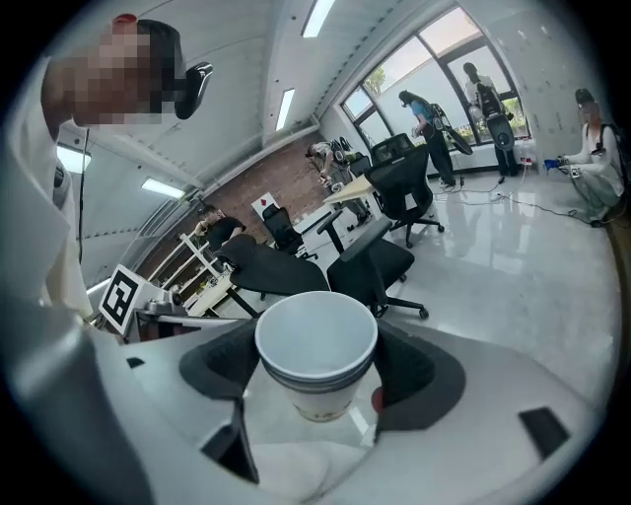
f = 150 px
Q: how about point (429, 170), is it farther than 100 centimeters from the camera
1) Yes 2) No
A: 1) Yes
